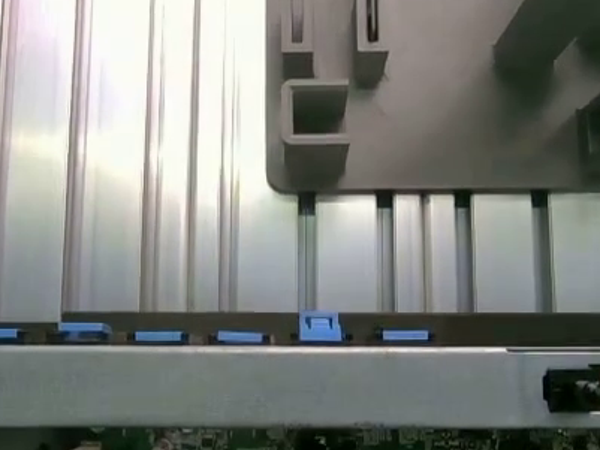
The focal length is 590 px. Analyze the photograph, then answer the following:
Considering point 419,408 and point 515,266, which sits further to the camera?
point 515,266

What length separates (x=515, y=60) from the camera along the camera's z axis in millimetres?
304

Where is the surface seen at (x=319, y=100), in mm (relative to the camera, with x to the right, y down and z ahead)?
(9, -56, 274)

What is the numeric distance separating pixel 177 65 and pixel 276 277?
124 mm

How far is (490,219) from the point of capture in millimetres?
302

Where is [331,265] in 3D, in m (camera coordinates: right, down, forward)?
(0.016, 0.021, 0.297)

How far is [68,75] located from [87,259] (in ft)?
0.324

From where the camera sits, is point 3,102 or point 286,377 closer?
point 286,377

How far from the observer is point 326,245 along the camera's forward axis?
0.980 ft

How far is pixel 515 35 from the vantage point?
286mm

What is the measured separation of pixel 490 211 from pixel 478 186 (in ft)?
0.048

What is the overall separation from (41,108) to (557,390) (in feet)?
0.940

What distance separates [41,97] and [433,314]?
23.0 centimetres

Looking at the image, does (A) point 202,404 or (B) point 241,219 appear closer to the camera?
(A) point 202,404

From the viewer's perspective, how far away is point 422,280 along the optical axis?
0.295 metres

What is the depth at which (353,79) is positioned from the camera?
1.020ft

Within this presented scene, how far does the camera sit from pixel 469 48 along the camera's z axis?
0.315 metres

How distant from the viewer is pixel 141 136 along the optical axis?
310 mm

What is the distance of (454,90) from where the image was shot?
310 millimetres

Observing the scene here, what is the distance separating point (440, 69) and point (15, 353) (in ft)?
0.842

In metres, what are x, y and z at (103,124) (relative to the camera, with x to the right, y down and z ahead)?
(-0.102, -0.052, 0.312)
